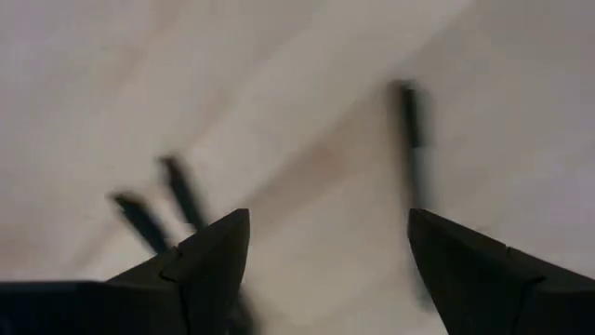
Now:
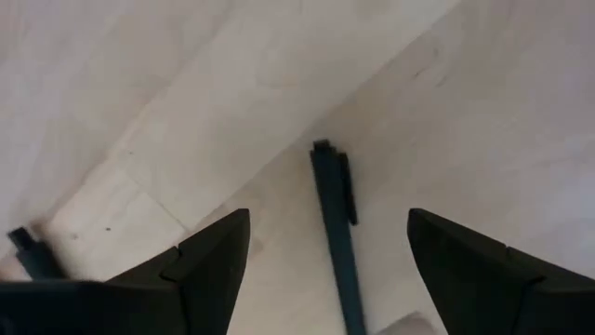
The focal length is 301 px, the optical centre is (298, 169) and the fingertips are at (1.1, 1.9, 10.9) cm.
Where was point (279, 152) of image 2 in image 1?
[365, 89]
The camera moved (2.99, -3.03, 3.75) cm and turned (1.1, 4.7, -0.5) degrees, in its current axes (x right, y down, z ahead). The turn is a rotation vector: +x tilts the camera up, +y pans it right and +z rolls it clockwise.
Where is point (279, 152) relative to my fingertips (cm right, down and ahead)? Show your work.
In image 1: (365, 89)
Lens distortion: small
Without the rotation = (365, 89) rotated by (-1.1, -4.7, 0.5) degrees = (340, 97)
Shift in x = 340 - 279 = 61 px
Pixels from centre = 340 - 298 = 42 px
Depth = (focal length × move right - pixels from centre × move ahead) / shift = (301 × 2.99 - 42 × 3.75) / 61 = (899.99 - 157.5) / 61 = 742.49 / 61 = 12.2 cm
Right of the camera = (x - centre x) × depth / focal length = (279 - 298) × 12.2 / 301 = -0.8 cm
Down from the camera = (y - centre y) × depth / focal length = (152 - 169) × 12.2 / 301 = -0.7 cm
From the fingertips = (right, down, depth) - fingertips = (-0.8, -0.7, 12.2) - (1.1, 1.9, 10.9) = (-1.9, -2.6, 1.3) cm
If I closed now, would that point be between the fingertips? no
